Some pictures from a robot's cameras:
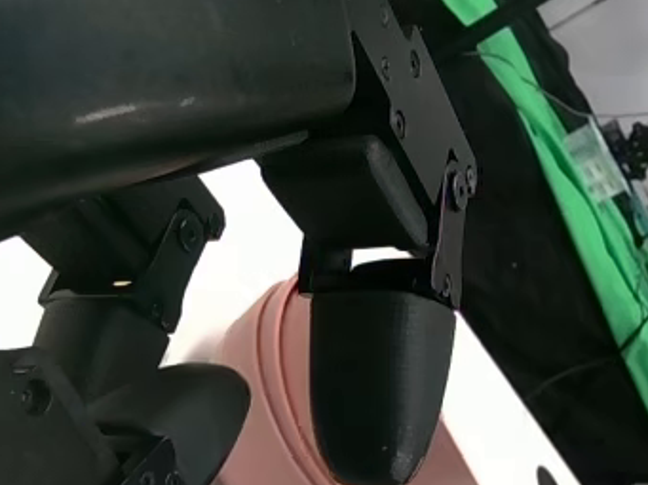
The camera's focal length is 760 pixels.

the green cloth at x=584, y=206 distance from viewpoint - 99.9 cm
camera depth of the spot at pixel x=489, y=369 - 69.4 cm
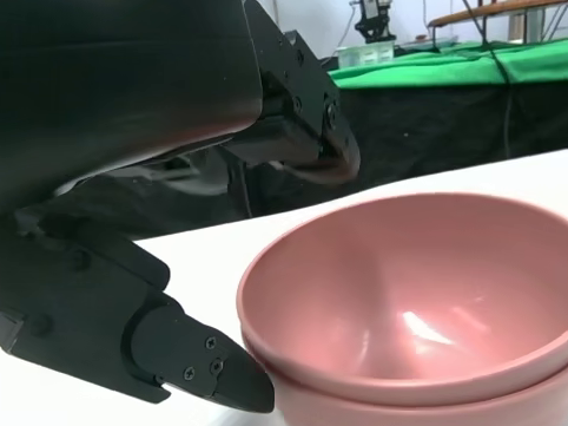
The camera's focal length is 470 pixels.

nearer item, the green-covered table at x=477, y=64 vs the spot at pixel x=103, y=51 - the spot at pixel x=103, y=51
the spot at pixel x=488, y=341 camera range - 18.7 cm
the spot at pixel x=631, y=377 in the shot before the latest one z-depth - 105.0 cm
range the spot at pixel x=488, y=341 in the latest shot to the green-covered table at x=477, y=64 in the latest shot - 78.5 cm
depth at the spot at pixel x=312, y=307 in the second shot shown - 20.3 cm
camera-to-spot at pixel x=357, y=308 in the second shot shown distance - 21.4 cm
